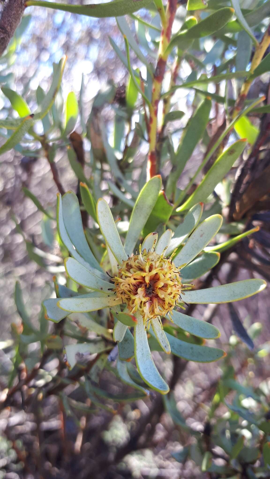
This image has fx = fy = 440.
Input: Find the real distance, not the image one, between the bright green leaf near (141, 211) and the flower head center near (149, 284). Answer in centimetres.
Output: 3.6 cm
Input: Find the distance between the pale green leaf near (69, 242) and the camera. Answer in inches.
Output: 7.4 in
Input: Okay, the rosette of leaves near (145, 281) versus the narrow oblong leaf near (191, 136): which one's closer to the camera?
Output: The rosette of leaves
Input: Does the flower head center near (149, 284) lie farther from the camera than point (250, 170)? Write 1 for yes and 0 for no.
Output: 0
